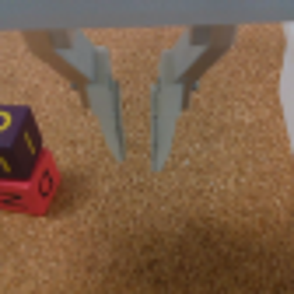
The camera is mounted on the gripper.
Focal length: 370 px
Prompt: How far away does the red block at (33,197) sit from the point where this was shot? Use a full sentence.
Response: From where the picture was taken, the red block at (33,197) is about 0.243 metres away.

